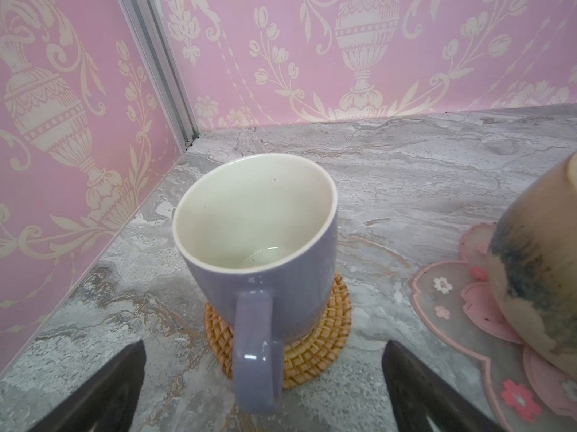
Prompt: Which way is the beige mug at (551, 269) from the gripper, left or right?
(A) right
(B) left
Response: A

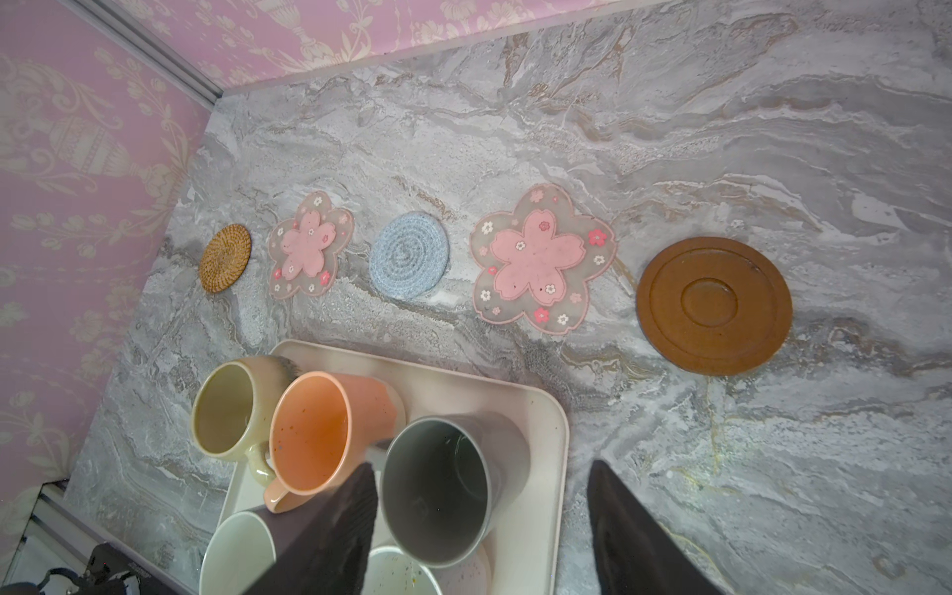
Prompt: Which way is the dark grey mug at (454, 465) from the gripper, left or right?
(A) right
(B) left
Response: B

